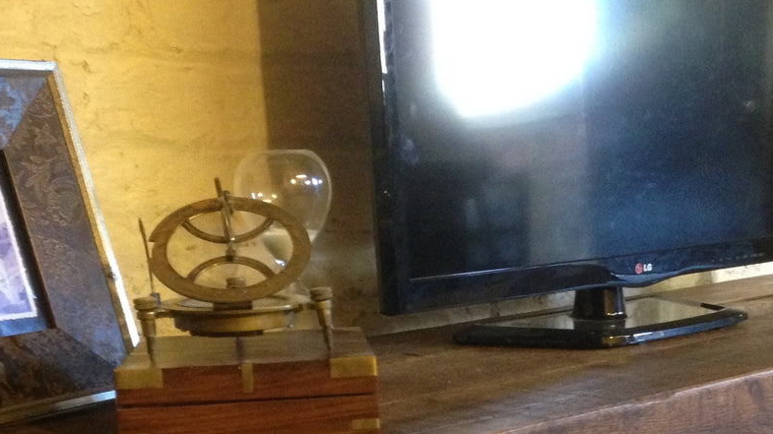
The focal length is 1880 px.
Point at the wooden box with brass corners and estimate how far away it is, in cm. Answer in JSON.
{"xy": [247, 395], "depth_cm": 125.1}
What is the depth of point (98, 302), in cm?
146.7
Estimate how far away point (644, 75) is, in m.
1.728
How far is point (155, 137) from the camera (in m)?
1.612
